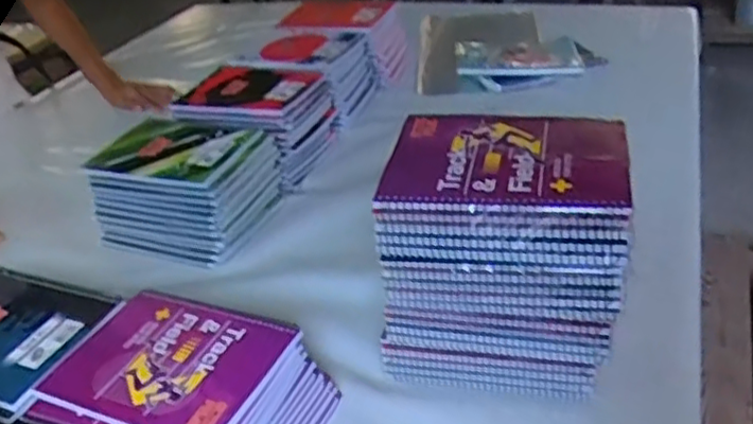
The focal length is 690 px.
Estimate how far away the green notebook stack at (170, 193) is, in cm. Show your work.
Opposite edges: (89, 187), (281, 187)
Actual size ≈ 26.5 cm
Size in the image = 281 - 89 = 192 px
Depth = focal length × actual size / size in the image = 690 × 26.5 / 192 = 95.2 cm
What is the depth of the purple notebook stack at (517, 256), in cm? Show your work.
Opposite edges: (501, 116), (501, 390)
Actual size ≈ 25.4 cm
Size in the image = 390 - 116 = 274 px
Depth = focal length × actual size / size in the image = 690 × 25.4 / 274 = 64.0 cm
